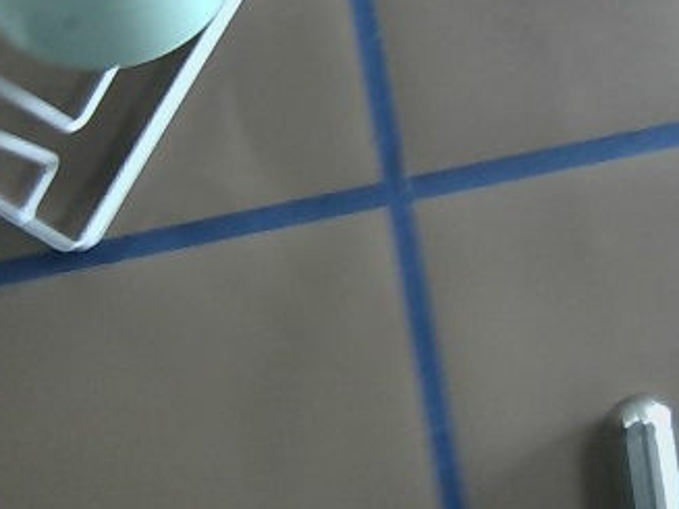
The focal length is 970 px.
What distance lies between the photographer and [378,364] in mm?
379

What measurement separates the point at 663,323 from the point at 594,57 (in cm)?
10.8

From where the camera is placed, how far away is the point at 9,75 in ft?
1.293

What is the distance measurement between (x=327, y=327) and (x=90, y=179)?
110 millimetres

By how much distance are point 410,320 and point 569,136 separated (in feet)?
0.316

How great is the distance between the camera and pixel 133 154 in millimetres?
384

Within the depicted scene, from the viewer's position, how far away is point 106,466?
387 millimetres

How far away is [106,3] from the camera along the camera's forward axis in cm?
27.5

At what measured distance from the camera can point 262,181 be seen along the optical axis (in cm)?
38.5

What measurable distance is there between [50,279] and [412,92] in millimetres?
159

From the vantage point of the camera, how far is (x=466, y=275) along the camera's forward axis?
14.82 inches

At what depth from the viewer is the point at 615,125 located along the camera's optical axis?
0.372 metres

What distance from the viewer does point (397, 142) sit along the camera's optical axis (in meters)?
0.380

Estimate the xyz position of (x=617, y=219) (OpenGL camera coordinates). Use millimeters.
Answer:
(109, 14, -371)

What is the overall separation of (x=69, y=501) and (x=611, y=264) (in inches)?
8.94

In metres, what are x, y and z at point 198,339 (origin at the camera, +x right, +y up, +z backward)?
(-0.054, -0.033, -0.386)

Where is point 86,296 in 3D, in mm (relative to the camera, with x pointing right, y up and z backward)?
(-98, -16, -390)

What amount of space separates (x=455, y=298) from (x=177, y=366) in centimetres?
11.1
